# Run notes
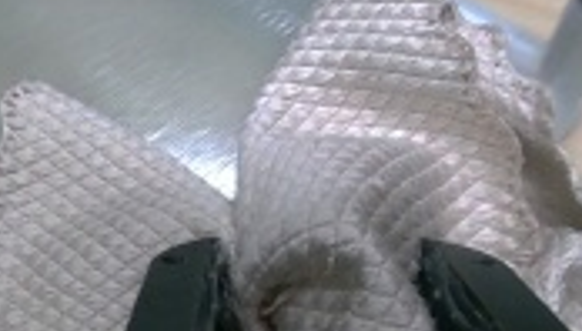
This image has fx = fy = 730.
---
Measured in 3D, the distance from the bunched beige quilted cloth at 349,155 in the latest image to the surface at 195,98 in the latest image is 4.8 cm.
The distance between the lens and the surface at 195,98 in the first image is 14.2 cm.
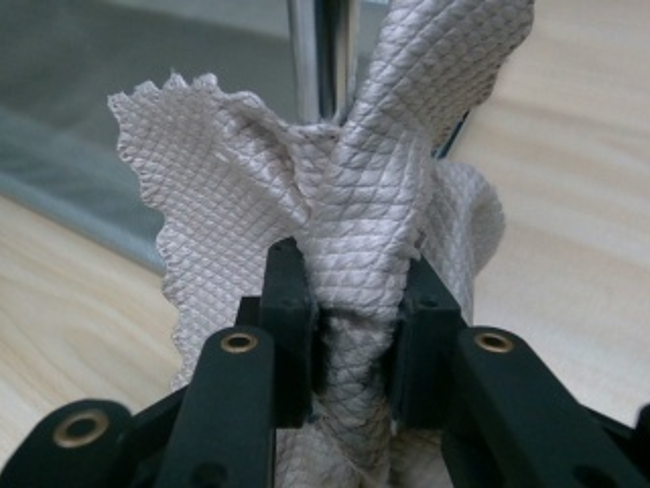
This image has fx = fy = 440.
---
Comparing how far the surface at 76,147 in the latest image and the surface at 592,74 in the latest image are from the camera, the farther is the surface at 592,74 in the latest image.
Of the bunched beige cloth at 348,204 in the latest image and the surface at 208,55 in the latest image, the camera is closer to the bunched beige cloth at 348,204 in the latest image.
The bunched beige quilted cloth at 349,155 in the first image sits 10.4 cm from the camera.
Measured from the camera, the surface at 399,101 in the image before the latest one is 11.3 cm away.
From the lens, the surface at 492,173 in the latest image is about 20.2 cm away.
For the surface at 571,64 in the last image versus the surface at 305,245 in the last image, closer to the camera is the surface at 305,245 in the last image.
